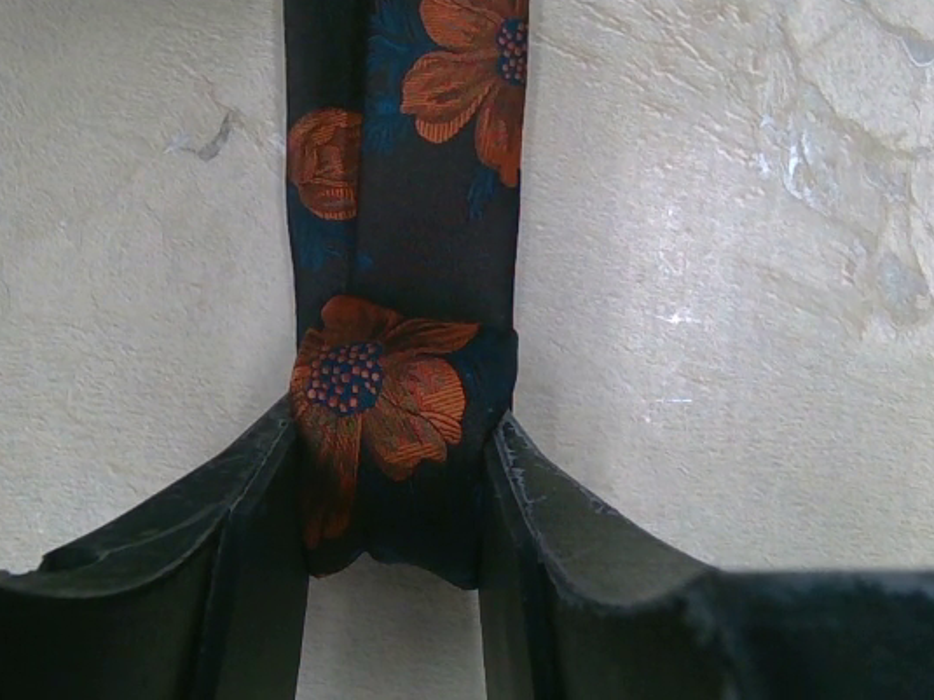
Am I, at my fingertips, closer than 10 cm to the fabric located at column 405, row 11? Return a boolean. True
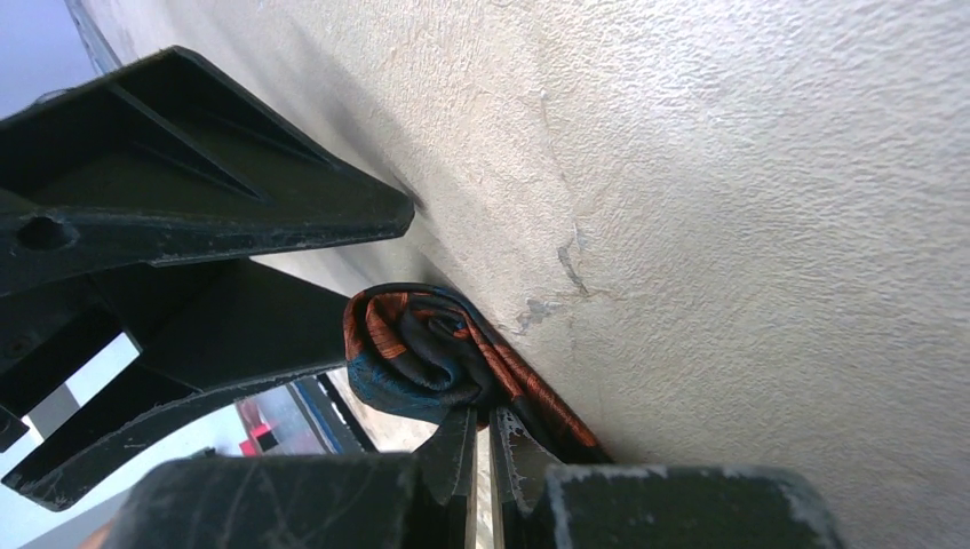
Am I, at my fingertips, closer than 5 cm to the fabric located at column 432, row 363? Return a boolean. True
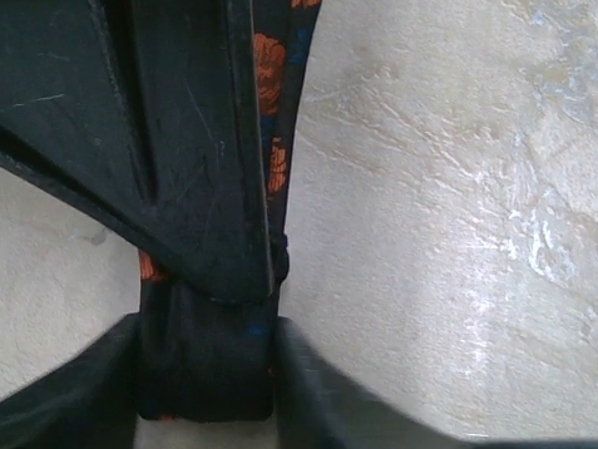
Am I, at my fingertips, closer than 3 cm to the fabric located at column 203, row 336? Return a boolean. True
